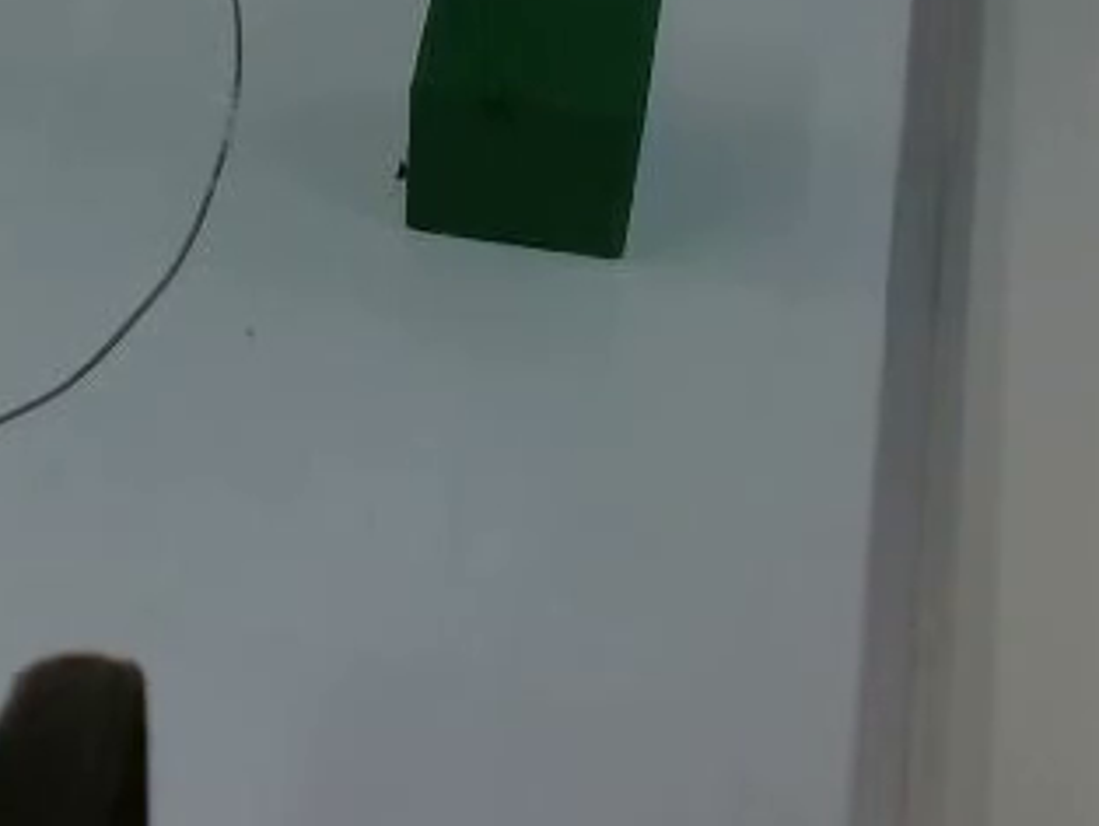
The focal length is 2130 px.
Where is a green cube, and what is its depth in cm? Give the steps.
Location: (533, 71)
Edges: (415, 78), (644, 111)
Size in the image = √((644 − 415)² + (111 − 78)²) = 231 px
Real size ≈ 4.8 cm
Distance from the camera = focal length × real size ÷ size in the image = 2130 × 4.8 ÷ 231 = 44.3 cm
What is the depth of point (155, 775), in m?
0.401
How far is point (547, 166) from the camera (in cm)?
45.8
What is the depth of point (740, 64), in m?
0.514
